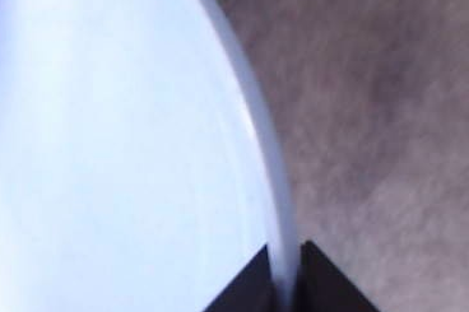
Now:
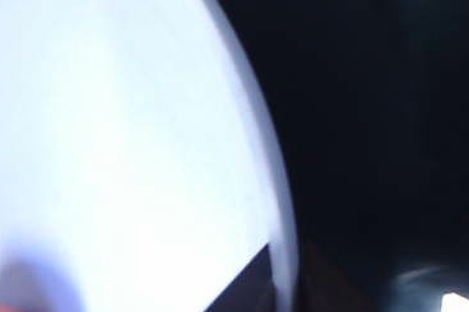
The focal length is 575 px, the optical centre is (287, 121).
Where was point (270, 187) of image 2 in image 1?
moved
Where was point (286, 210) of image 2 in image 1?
moved
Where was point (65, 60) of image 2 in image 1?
out of view
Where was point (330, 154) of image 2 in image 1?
out of view
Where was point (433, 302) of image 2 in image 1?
out of view
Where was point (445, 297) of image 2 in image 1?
out of view
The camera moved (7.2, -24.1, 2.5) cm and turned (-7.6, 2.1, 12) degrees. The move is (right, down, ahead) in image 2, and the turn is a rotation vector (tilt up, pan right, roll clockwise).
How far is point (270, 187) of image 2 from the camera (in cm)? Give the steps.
Same point in image 1: it moved, so can't triangulate
Estimated depth ≈ 9.7 cm
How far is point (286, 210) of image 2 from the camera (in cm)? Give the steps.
Same point in image 1: it moved, so can't triangulate
Estimated depth ≈ 10.0 cm
